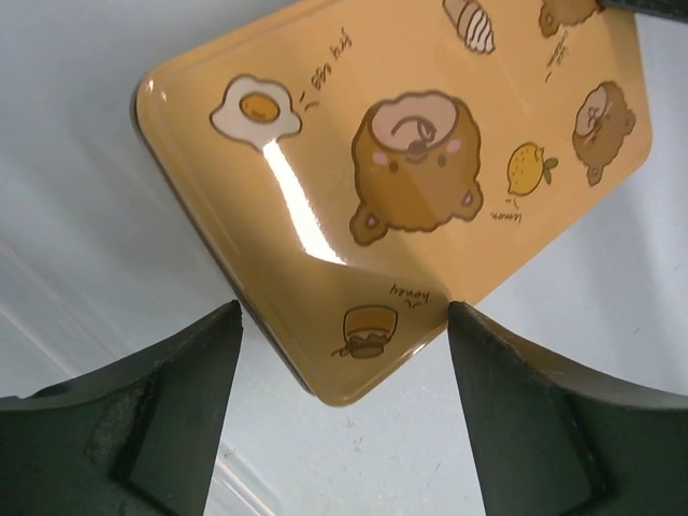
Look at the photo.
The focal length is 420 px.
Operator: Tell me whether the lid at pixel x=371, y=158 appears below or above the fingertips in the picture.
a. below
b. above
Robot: b
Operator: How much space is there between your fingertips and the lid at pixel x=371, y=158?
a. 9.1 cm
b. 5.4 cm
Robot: b
